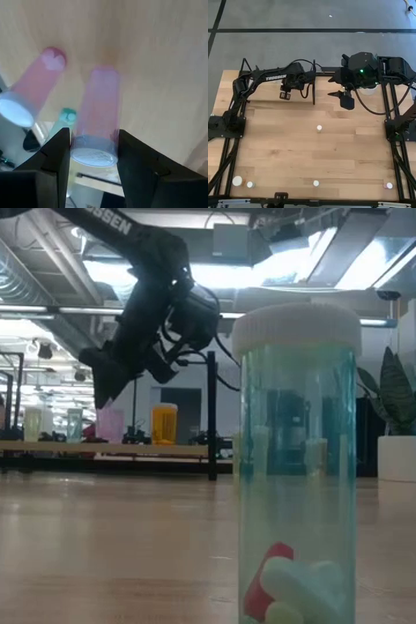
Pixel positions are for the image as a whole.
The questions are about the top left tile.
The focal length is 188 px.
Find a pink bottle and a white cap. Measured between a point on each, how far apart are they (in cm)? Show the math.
Pink bottle: pixel (97, 110), depth ~ 10.3 cm
White cap: pixel (93, 155), depth ~ 9.1 cm
Difference across the image ~ 2.2 cm
Depth difference = 10.3 - 9.1 = 1.2 cm
Distance = sqrt(difference across the image**2 + depth difference**2) = sqrt(2.2**2 + 1.2**2) = 2.5 cm
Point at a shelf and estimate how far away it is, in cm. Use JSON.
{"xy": [169, 63], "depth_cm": 12.7}
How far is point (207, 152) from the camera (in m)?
0.251
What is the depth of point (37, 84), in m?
0.127
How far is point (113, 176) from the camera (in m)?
0.299
